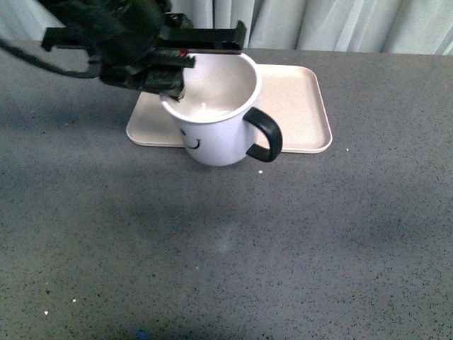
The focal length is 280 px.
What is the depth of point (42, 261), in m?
0.304
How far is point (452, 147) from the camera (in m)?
0.428
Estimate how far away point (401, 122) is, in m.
0.462
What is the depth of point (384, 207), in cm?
35.6
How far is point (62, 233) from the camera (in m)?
0.329
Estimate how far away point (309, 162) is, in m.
0.403
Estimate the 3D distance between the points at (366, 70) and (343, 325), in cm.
49.2
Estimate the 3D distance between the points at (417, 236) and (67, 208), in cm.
43.1
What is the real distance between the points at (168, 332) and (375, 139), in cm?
39.2
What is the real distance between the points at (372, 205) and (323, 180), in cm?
6.9
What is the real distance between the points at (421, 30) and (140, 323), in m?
0.688
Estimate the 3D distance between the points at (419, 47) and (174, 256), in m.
0.657
